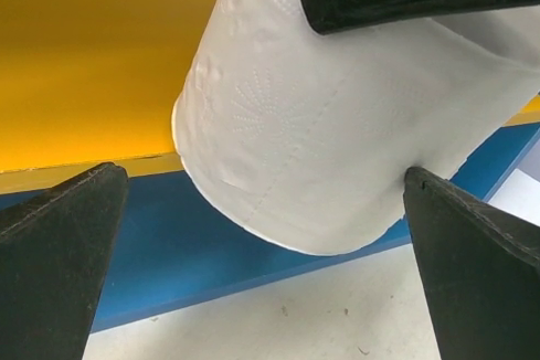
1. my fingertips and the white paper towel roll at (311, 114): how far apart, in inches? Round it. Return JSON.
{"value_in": 1}
